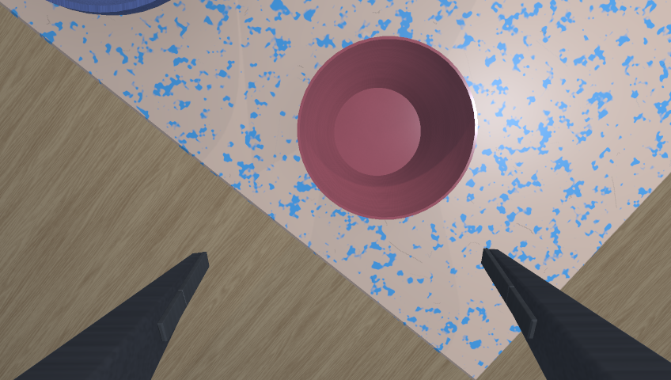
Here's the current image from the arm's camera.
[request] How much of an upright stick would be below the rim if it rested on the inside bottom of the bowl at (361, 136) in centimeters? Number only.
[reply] 4.2
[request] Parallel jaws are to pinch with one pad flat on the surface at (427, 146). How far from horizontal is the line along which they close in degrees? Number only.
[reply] 28
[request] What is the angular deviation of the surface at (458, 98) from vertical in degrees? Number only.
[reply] 23
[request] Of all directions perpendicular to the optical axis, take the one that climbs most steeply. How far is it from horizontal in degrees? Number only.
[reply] 8
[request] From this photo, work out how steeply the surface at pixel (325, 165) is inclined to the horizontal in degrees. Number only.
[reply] 64
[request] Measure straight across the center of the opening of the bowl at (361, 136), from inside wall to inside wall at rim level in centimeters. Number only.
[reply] 10.0
